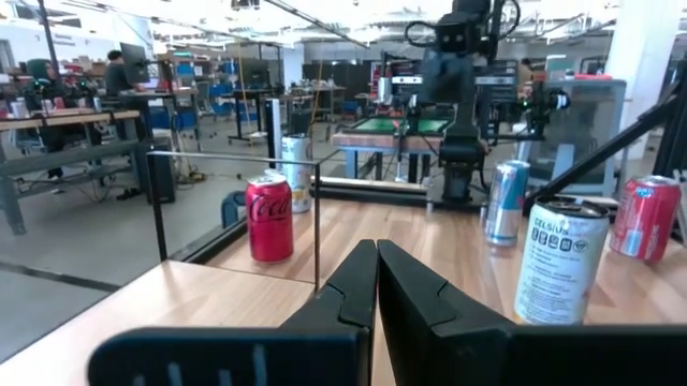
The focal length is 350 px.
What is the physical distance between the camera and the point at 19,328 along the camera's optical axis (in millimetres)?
1676

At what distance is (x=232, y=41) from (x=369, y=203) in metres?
4.916

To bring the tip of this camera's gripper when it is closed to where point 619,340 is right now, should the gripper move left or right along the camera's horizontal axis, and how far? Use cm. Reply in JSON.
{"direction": "right", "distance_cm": 1.8}

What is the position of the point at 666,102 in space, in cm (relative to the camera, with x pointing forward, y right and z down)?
(59.0, 54.9, -16.1)

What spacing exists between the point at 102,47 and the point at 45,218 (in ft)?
8.454

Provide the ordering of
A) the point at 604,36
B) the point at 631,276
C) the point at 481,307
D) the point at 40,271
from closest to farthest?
the point at 481,307 → the point at 631,276 → the point at 40,271 → the point at 604,36

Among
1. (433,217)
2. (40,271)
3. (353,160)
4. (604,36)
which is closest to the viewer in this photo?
(433,217)

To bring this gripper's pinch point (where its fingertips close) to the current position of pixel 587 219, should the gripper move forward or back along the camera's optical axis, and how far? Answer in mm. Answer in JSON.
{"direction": "forward", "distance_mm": 158}

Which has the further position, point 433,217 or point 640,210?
point 433,217

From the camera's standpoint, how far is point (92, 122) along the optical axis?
11.117 feet

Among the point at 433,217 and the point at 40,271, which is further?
the point at 40,271

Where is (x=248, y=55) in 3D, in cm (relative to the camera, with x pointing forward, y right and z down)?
(491.7, -138.1, -200.5)

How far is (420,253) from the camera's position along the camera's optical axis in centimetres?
55.0

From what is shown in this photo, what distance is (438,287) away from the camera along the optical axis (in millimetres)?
72

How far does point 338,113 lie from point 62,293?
12.271ft

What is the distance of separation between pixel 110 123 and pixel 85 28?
174.9 cm

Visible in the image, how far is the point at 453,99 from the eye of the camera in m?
0.473

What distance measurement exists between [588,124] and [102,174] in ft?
14.108

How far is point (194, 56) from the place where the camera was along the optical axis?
4840 millimetres

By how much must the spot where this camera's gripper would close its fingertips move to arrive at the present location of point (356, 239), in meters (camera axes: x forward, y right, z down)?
(0.490, 0.009, 0.055)

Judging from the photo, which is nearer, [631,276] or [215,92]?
[631,276]

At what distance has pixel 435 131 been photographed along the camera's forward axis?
6.092 feet

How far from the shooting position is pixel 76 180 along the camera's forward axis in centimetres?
336.6

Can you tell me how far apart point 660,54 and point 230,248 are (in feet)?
15.812

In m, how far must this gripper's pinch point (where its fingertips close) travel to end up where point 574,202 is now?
0.270

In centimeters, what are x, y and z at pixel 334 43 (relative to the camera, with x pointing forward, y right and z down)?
(483.0, -15.9, -213.2)

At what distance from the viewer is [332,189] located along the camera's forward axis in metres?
0.827
